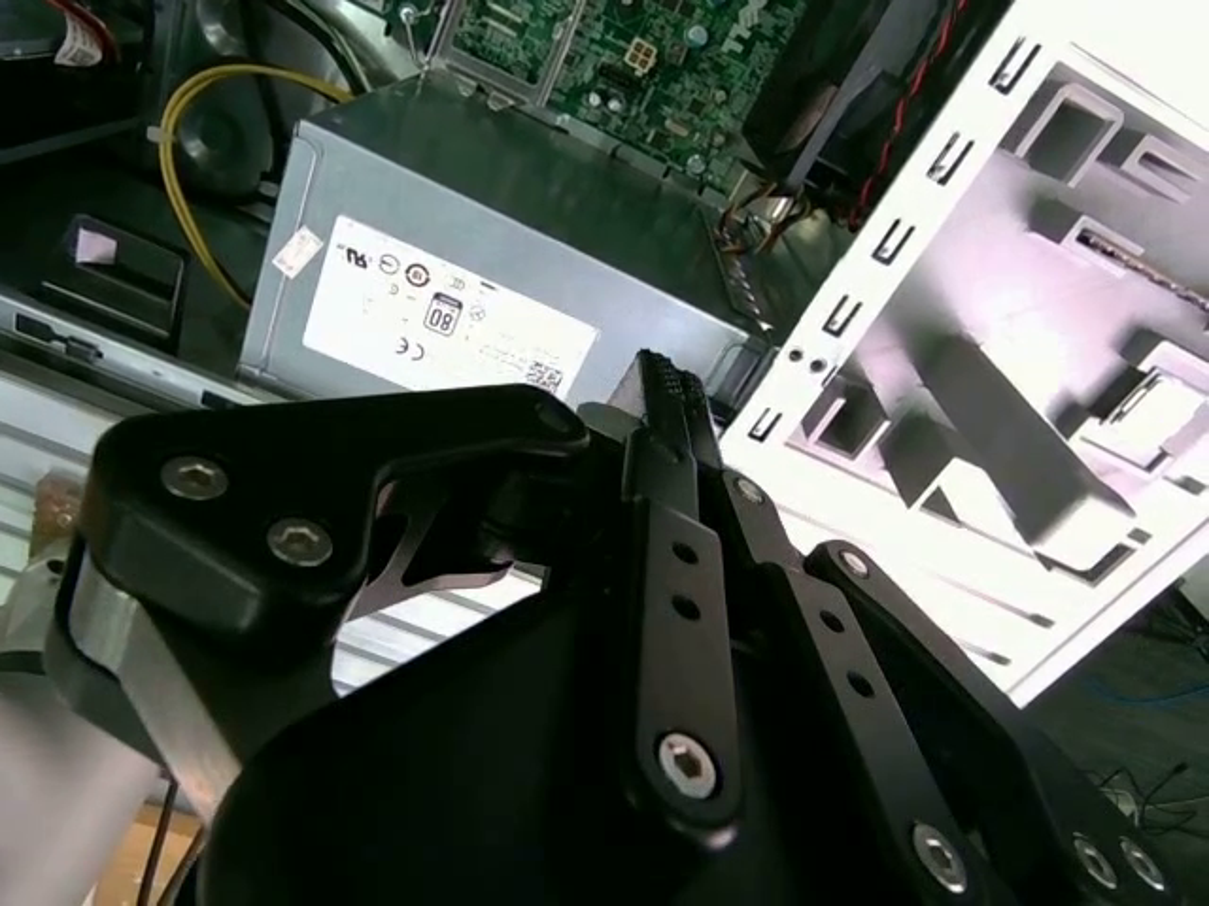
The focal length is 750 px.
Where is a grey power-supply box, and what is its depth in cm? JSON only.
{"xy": [459, 246], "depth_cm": 20.5}
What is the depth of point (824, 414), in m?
0.35
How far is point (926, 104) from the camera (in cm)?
17.5
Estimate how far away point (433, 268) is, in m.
0.21
